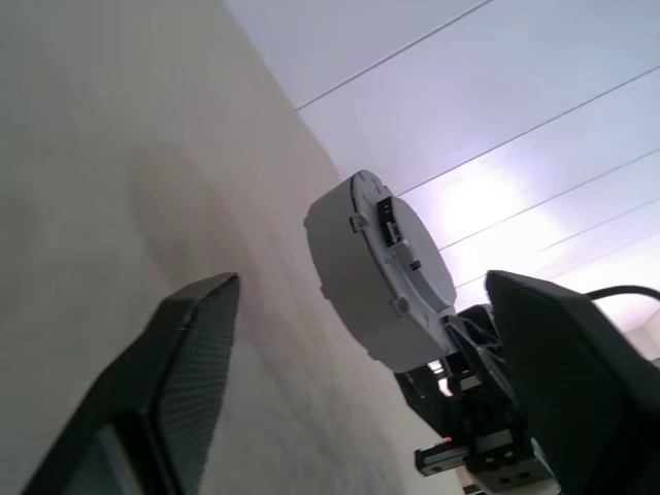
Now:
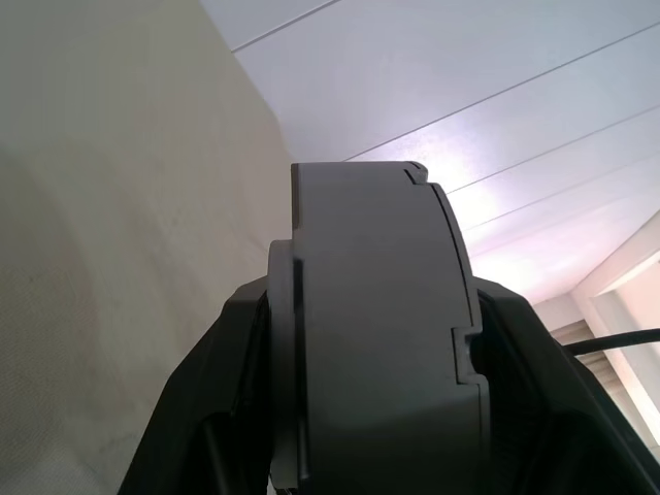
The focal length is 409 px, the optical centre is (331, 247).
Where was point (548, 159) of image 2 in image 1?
[601, 181]
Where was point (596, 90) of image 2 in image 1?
[643, 112]
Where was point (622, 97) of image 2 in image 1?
out of view
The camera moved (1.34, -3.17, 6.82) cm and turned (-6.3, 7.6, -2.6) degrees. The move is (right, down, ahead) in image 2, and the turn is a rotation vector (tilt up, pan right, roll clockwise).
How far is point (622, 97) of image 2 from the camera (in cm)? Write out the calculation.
Match in image 1: out of view, so can't triangulate
Depth ~ 82.2 cm
